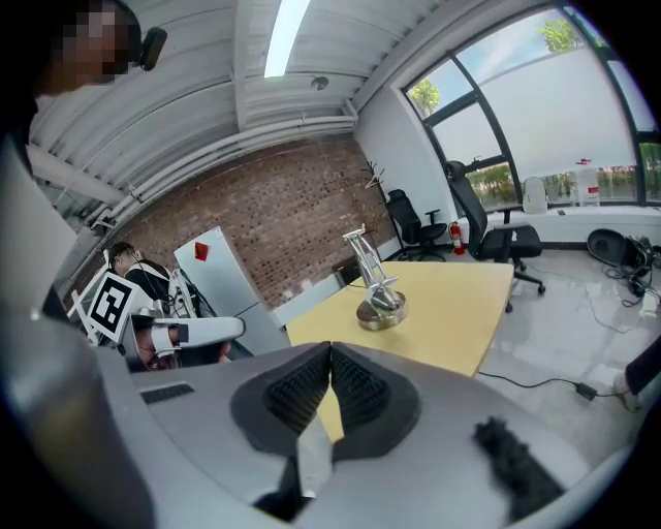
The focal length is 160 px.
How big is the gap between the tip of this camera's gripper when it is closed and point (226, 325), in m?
0.12

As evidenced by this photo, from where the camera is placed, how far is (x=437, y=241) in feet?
7.31

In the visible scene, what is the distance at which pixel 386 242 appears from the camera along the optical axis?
2.79 m

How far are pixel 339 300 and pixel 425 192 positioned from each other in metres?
2.27

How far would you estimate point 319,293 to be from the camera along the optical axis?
91.36 inches

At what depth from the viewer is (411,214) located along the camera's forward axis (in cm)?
216.5

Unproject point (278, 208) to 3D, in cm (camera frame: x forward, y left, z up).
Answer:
(202.1, 78.3, 79.5)

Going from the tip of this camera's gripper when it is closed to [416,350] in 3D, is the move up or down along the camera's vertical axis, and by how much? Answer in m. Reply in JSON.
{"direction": "down", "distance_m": 0.121}

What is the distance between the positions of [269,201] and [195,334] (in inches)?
86.84

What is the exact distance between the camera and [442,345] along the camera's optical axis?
249 millimetres

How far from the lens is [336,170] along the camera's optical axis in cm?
233.6

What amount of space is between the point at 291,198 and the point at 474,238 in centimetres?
216.9

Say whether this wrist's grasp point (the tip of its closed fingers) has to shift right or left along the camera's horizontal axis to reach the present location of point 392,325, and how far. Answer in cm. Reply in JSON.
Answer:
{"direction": "right", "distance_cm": 15.7}

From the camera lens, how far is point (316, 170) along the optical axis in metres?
2.21

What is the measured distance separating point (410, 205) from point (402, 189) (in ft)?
1.08

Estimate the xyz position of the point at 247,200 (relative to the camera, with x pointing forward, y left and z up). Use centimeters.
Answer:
(184.6, 117.5, 86.7)

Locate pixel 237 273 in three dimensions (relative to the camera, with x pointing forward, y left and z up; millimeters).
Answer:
(1332, 926, -78)

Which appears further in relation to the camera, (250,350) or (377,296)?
(250,350)

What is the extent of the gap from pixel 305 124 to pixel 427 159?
1779 mm

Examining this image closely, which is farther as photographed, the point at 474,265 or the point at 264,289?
the point at 264,289

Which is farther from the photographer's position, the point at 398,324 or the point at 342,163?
the point at 342,163

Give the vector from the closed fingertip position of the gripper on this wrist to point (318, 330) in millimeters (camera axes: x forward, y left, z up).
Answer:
(395, 47, -168)

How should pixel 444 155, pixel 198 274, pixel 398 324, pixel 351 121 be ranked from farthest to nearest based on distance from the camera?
pixel 351 121, pixel 444 155, pixel 198 274, pixel 398 324

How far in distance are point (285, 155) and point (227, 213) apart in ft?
3.96

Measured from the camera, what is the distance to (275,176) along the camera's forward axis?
1.97 m

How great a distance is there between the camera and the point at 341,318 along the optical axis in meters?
0.51

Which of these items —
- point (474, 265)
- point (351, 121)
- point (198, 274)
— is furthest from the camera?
point (351, 121)
